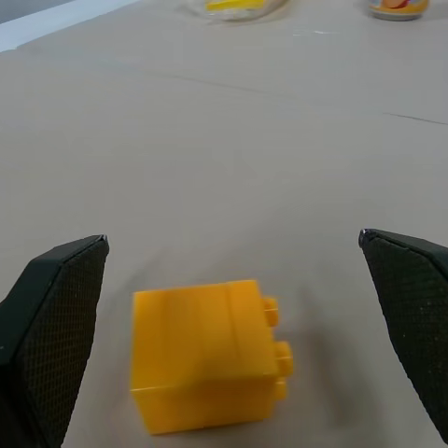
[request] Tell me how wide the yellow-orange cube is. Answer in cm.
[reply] 4.6 cm
